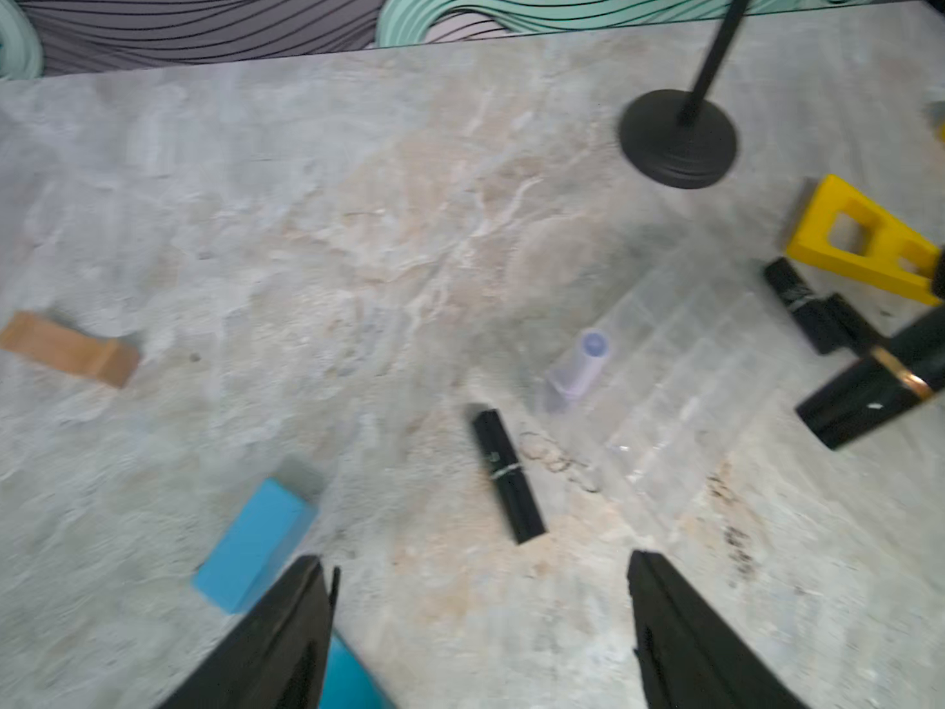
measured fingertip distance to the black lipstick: 6.7 inches
